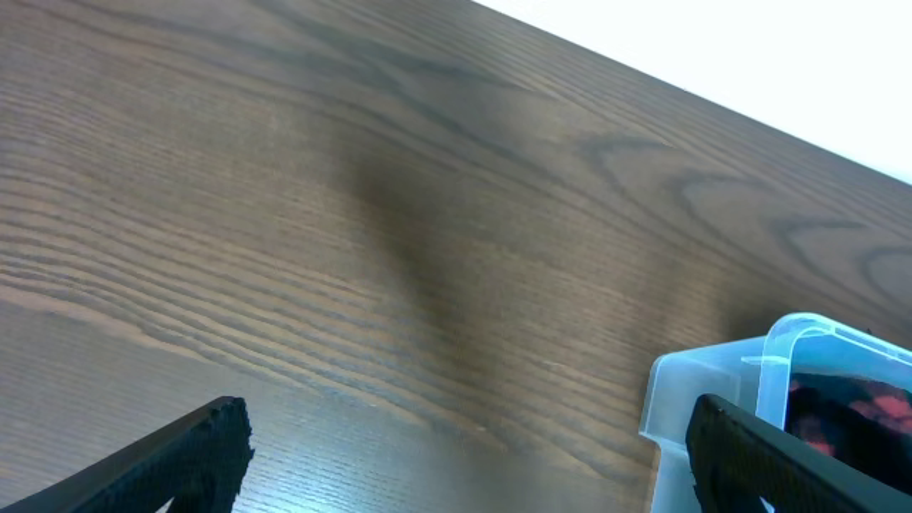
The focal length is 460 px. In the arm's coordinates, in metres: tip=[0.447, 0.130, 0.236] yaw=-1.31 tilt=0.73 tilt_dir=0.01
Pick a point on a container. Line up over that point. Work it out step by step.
Container: pixel (745, 368)
Going straight down, the gripper lands at: (383, 387)
Error right in the image ≈ 0.199 m
Error up in the image ≈ 0.013 m
Image right, in the arm's axes = (cos(yaw), sin(yaw)) = (cos(-1.31), sin(-1.31)) = (0.258, -0.966)
Image up, in the arm's axes = (-sin(yaw), cos(yaw)) = (0.966, 0.258)
Move = error right · image right + error up · image up = 0.199 · (0.258, -0.966) + 0.013 · (0.966, 0.258) = (0.064, -0.189) m
Target = tip + move = (0.447, 0.130) + (0.064, -0.189) = (0.511, -0.059) m
Length of the move = √(0.064² + (-0.189)²) = 0.200 m
Lined up to begin with (within 0.02 m)? 0.200 ≥ 0.02, so no
